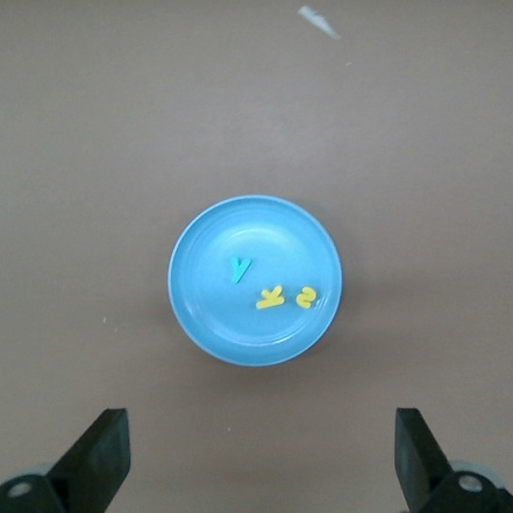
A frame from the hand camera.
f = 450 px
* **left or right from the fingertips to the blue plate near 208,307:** left
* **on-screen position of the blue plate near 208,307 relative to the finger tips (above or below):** above
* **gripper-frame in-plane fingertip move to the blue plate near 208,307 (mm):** left by 88; down by 40
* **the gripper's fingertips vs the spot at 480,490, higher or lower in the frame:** higher
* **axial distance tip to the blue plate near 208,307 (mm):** 365
